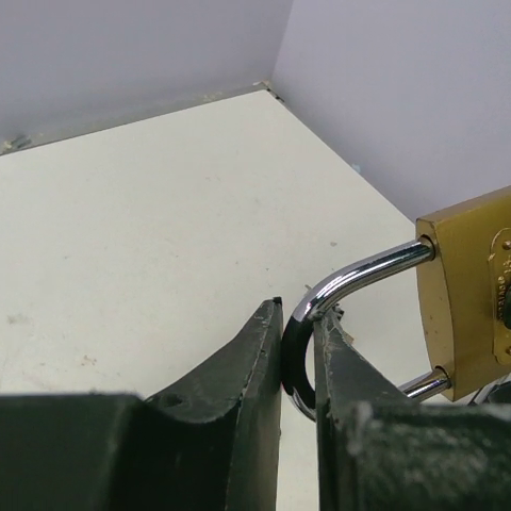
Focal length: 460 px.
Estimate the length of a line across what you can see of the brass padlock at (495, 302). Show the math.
True span ≈ 6.1 cm
Edges: (482, 196), (505, 374)
Span in the image = sqrt((505 - 482)^2 + (374 - 196)^2) = 179 px
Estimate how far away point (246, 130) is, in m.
0.867
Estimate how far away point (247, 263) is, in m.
0.681
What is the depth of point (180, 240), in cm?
66.7
